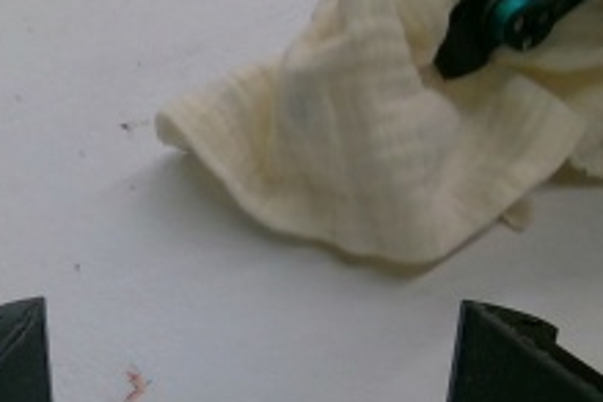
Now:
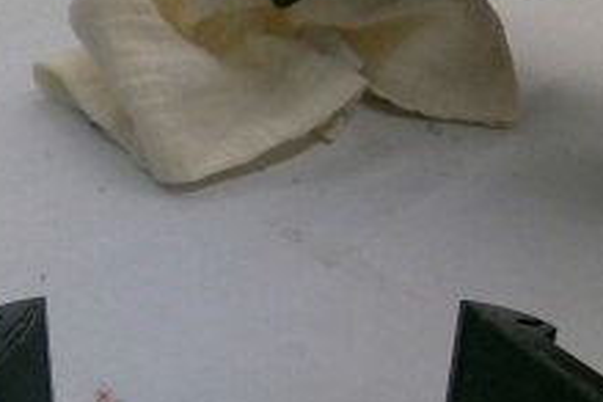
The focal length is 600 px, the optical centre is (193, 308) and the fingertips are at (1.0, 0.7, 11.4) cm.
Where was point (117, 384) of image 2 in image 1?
[147, 366]
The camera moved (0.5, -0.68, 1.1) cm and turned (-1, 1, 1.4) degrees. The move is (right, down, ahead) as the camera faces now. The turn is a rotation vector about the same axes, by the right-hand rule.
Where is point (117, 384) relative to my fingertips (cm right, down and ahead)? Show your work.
In image 1: (147, 366)
Lens distortion: small
Without the rotation = (147, 366) rotated by (1, -1, -1.4) degrees = (138, 357)
Shift in y = 357 - 384 = -27 px
Pixels from centre = 357 - 308 = 49 px
Depth = (focal length * move down - pixels from centre * move ahead) / shift = (600 * (-0.68) - 49 * 1.1) / (-27) = (-408 - 53.9) / (-27) = -461.9 / (-27) = 17.1 cm
Right of the camera = (x - centre x) * depth / focal length = (117 - 193) * 17.1 / 600 = -2.2 cm
Down from the camera = (y - centre y) * depth / focal length = (384 - 308) * 17.1 / 600 = 2.2 cm
Offset = (right, down, depth) - fingertips = (-2.2, 2.2, 17.1) - (1.0, 0.7, 11.4) = (-3.2, 1.5, 5.7) cm
Between the fingers? no
